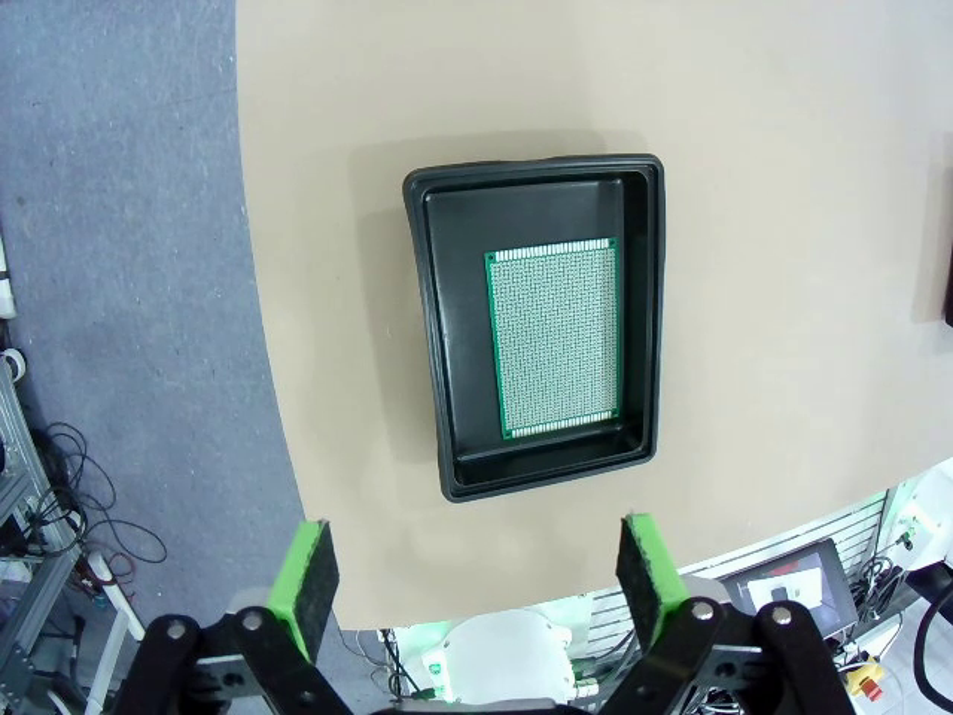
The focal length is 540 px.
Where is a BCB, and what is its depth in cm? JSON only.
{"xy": [556, 340], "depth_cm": 32.2}
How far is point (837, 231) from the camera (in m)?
0.34
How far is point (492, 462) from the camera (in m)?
0.33
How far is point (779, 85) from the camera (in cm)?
28.7
